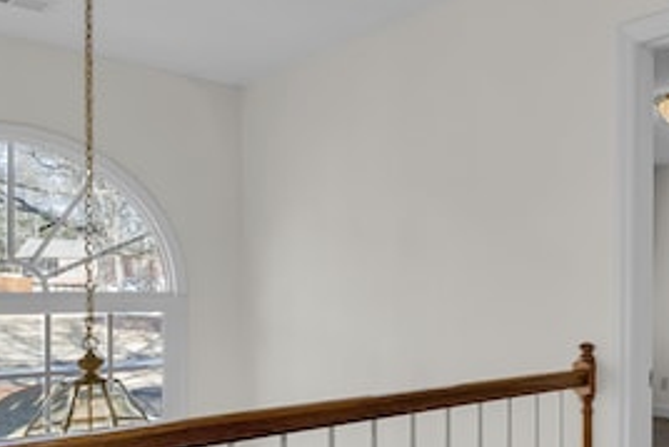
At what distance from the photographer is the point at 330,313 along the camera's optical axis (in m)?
3.84

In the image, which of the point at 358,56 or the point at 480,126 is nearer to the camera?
the point at 480,126

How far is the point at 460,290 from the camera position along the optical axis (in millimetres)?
2992

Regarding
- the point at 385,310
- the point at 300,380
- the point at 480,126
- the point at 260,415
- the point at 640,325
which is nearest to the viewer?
the point at 260,415

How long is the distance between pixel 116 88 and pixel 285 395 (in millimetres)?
1900

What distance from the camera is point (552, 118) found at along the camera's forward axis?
2587 millimetres

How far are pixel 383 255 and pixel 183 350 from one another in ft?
5.24

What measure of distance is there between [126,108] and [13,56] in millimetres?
553

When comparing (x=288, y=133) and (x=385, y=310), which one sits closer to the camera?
(x=385, y=310)

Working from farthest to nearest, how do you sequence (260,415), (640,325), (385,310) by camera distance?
1. (385,310)
2. (640,325)
3. (260,415)

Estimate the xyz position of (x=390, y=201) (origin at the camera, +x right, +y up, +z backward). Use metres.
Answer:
(0.28, 0.10, -3.43)

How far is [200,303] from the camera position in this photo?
459cm

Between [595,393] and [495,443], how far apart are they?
0.59m

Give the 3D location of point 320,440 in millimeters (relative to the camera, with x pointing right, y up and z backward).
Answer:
(-54, -1112, -3776)

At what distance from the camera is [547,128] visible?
261cm

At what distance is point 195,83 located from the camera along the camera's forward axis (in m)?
4.70

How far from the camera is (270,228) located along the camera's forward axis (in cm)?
443

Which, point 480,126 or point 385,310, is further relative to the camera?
point 385,310

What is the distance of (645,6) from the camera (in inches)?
90.1

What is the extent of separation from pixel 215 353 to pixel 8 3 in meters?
2.04

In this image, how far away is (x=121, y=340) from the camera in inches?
175

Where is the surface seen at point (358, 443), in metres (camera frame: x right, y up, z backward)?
(0.13, -1.07, -3.57)

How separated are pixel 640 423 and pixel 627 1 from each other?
1405 millimetres
